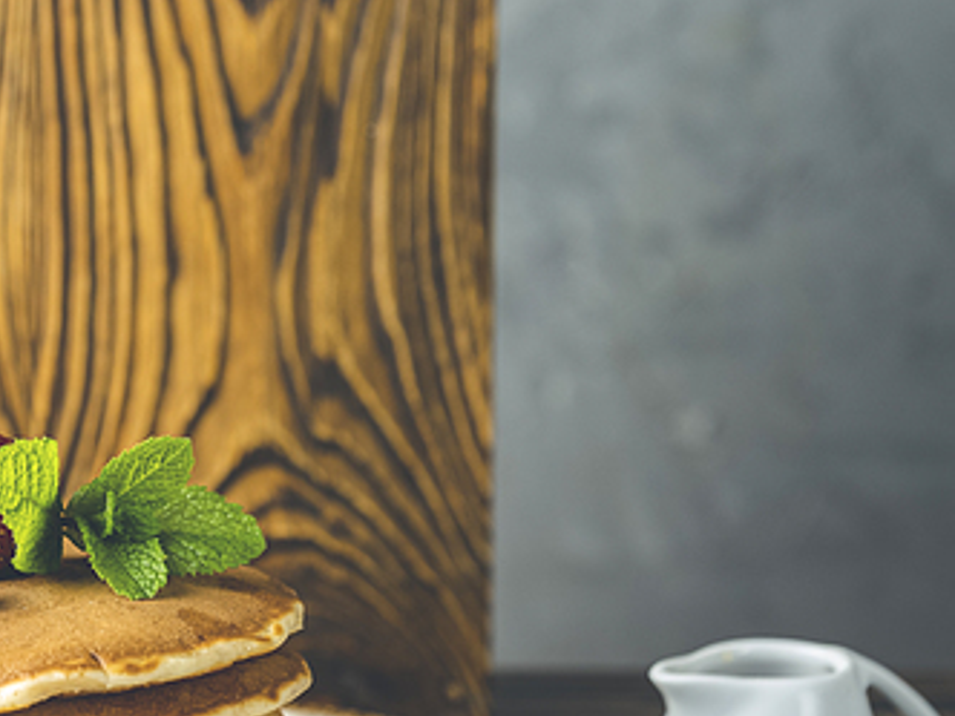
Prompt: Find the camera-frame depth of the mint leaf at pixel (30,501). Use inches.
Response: About 23.4 in from the camera.

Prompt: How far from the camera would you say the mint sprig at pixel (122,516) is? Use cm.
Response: Roughly 59.9 cm.

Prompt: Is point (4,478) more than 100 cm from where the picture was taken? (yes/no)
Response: No.

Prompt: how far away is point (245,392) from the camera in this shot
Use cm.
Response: 75.3 cm from the camera.

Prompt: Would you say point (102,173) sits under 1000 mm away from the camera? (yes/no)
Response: Yes.

